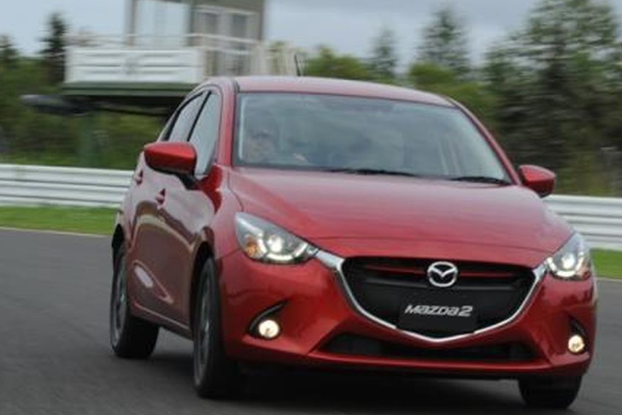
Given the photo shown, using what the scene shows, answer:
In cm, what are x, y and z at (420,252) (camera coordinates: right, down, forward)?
(47, 19, 801)

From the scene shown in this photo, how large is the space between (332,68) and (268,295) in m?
41.9

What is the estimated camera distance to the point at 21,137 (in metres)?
51.7

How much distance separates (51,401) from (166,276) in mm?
1287

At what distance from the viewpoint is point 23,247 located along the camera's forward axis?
21363 millimetres

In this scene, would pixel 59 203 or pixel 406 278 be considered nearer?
pixel 406 278

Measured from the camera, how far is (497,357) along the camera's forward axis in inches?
323

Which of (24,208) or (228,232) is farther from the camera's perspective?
(24,208)

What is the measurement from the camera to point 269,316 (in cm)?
809

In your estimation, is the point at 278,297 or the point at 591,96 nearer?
the point at 278,297

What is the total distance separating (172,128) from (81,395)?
2.70m

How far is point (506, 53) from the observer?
47.4m

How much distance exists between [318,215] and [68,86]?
34767 millimetres

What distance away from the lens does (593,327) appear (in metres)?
8.48

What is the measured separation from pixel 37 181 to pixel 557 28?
21.9 m

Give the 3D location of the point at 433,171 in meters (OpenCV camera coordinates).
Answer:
(0.61, -0.18, 9.28)

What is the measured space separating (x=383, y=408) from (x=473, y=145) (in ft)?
5.62

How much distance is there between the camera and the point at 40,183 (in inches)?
1225

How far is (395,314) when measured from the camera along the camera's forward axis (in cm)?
803

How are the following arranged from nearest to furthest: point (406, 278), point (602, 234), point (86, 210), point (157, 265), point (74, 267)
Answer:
point (406, 278), point (157, 265), point (74, 267), point (602, 234), point (86, 210)

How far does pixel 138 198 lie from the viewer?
1056cm

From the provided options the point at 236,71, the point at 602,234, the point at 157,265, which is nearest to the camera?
the point at 157,265

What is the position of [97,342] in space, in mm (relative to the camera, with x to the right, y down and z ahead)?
(-1322, 836, 11656)
